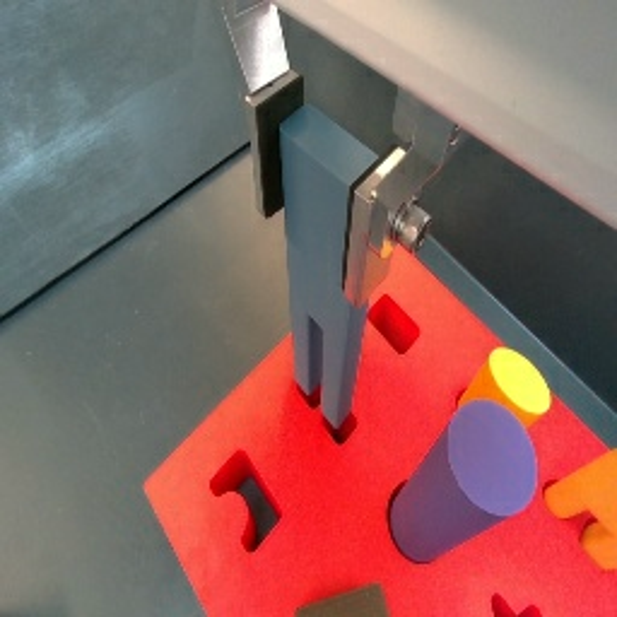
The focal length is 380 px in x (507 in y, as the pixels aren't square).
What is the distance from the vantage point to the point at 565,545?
0.215 metres

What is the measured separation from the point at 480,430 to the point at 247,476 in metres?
0.175

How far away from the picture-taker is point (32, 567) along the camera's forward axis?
25.3 centimetres

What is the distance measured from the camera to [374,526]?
21.8 cm

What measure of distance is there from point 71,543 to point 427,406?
0.255 meters

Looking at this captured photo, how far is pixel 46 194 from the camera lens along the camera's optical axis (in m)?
0.338

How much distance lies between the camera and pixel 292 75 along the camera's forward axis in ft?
0.445

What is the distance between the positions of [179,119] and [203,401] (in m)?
0.226

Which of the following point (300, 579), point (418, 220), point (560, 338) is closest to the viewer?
point (418, 220)

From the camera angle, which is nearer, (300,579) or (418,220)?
(418,220)

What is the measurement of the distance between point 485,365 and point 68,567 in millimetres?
287

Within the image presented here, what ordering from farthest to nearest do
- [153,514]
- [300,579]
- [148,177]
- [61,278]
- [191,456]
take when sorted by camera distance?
[148,177] > [61,278] > [153,514] > [191,456] > [300,579]

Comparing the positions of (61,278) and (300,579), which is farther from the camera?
(61,278)

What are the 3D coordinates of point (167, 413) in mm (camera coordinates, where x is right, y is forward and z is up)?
(-106, 298, -63)

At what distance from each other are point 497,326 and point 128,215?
1.168 feet

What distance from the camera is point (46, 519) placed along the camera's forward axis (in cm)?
26.5

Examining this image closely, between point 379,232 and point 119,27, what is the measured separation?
1.201ft

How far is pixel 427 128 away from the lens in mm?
101

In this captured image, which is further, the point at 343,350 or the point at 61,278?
the point at 61,278

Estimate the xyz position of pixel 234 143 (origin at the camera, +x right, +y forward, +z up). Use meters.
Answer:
(-0.074, 0.417, 0.137)

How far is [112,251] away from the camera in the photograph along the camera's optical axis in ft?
1.193

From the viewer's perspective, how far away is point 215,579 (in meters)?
0.206

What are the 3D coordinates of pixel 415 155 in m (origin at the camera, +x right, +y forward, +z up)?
(0.033, 0.108, 0.033)
